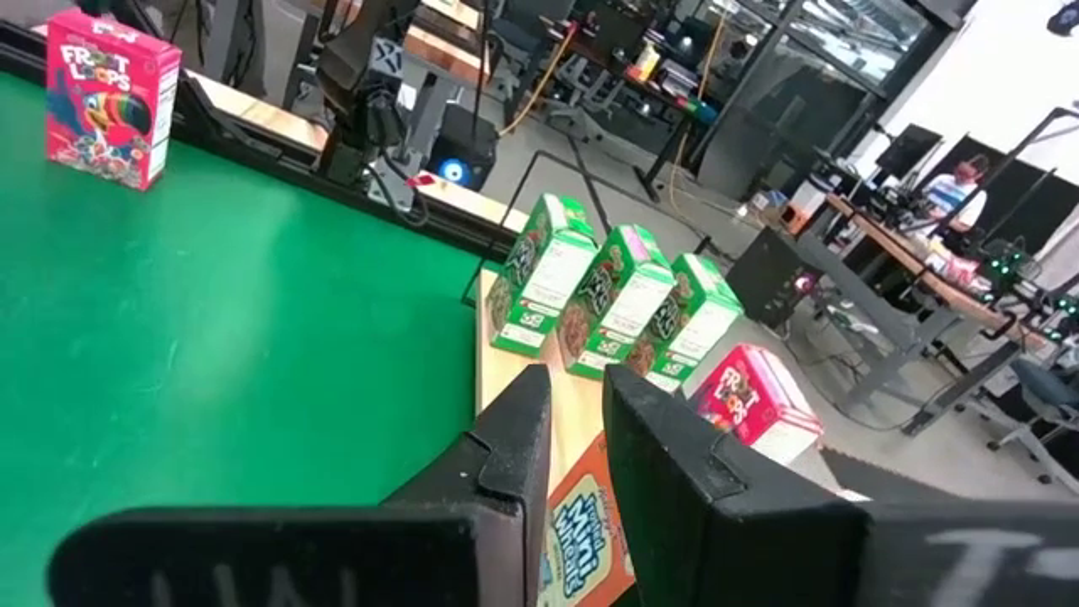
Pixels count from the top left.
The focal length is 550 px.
Sanity check: how long is the green cereal box @ (552, 253) really (cm)? Use a full sentence.
Answer: End to end, the green cereal box @ (552, 253) spans about 13.6 cm.
Depth reading at the red box @ (113, 66) (cm)? Use a full sentence.
Answer: Seen from the camera, the red box @ (113, 66) lies at a depth of 41.6 cm.
Tell me how far into the scene the green cereal box @ (552, 253) sits, measured from the camera. Report lengths in cm. Use a full sentence.
Answer: Relative to the camera, the green cereal box @ (552, 253) sits at a depth of 41.7 cm.
